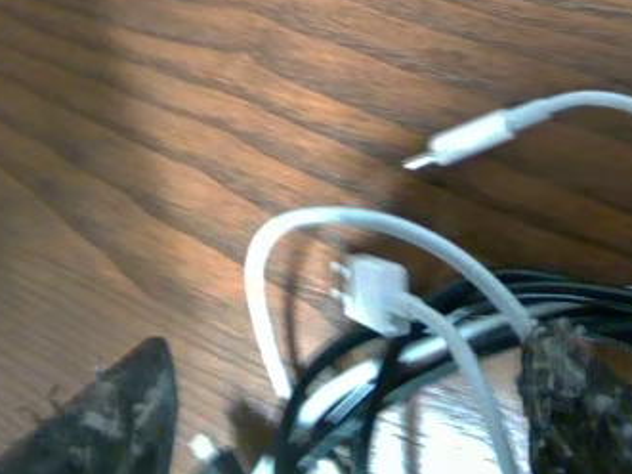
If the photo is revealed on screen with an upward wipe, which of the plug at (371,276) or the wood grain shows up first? the plug
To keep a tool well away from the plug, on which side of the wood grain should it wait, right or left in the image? left
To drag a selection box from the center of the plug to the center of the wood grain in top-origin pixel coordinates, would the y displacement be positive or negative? negative
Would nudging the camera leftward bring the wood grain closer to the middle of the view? yes
